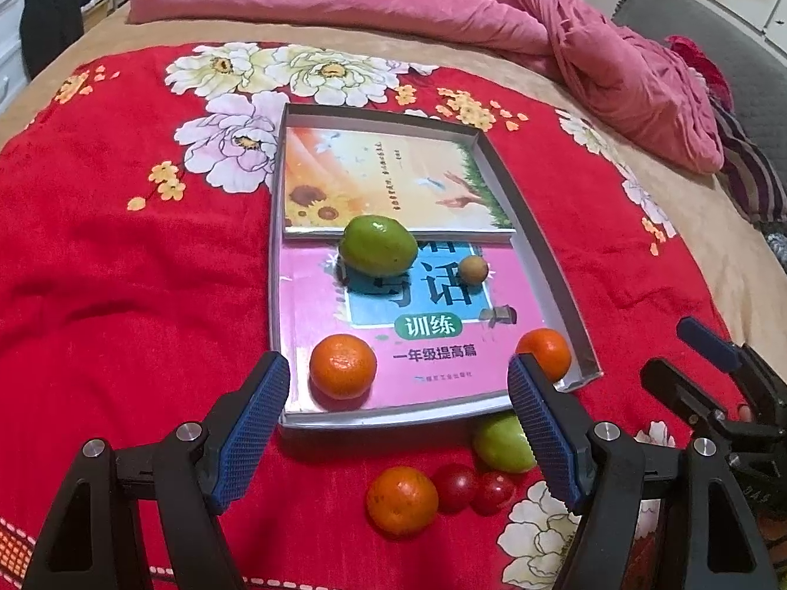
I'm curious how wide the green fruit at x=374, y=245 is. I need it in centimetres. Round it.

5 centimetres

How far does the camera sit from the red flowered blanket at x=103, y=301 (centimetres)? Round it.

19 centimetres

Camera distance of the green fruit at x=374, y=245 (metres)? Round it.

0.24 metres

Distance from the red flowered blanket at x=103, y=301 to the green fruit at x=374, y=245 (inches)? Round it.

8 inches

